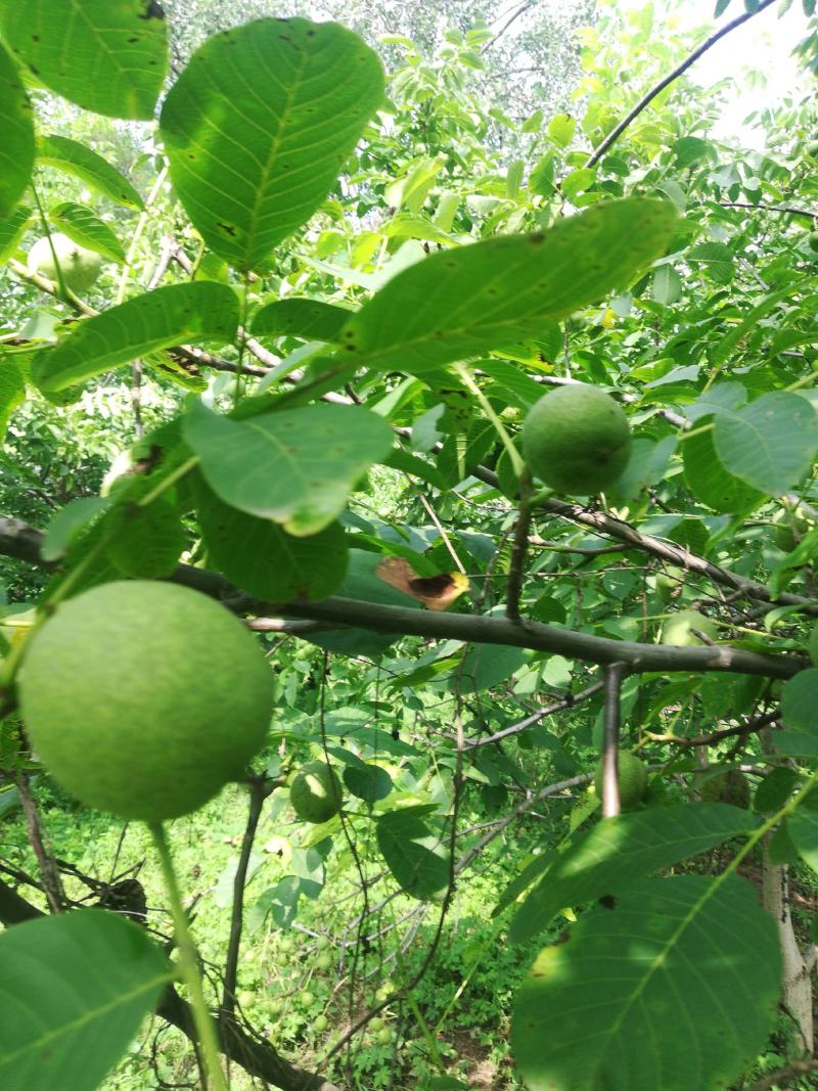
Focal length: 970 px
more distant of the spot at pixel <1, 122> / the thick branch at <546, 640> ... thick branch at <546, 640>
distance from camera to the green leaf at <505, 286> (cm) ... 22.2
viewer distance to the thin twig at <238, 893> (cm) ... 38.0
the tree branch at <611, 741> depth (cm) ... 31.5
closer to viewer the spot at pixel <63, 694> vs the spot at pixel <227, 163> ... spot at pixel <63, 694>
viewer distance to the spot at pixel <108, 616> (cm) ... 21.6
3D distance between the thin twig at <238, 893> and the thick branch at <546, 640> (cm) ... 16.5
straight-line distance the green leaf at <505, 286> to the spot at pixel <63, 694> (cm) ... 13.4
